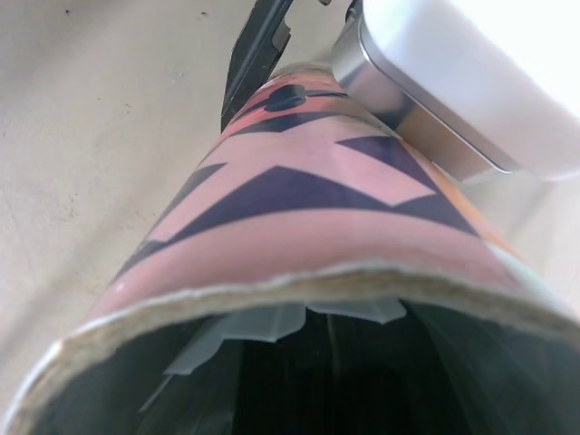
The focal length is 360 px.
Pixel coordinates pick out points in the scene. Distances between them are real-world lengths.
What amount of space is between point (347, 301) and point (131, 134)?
129 mm

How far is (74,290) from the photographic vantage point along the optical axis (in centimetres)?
15.6

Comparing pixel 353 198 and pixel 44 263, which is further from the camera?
pixel 44 263

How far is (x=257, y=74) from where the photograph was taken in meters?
0.122

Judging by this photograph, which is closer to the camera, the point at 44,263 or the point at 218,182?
the point at 218,182

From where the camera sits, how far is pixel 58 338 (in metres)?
0.152

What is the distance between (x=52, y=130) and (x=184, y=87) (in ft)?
0.190

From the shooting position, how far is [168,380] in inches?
2.42

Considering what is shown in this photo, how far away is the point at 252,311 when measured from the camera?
0.069 m

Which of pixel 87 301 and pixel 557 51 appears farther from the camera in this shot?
pixel 87 301

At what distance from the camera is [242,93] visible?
12.6 centimetres

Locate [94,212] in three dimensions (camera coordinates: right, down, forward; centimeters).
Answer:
(-8.6, -0.3, 15.5)

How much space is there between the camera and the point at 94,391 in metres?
0.051

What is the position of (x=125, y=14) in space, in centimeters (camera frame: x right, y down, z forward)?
(-7.1, -8.7, 15.0)

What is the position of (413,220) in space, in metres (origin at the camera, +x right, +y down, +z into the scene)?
(0.014, 0.000, 0.041)

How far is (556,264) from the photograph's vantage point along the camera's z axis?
22.0 cm

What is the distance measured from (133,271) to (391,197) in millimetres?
33

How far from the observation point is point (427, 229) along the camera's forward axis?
40mm

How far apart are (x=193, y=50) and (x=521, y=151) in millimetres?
149

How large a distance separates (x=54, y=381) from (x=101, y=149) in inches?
5.11

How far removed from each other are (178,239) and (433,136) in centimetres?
4.1
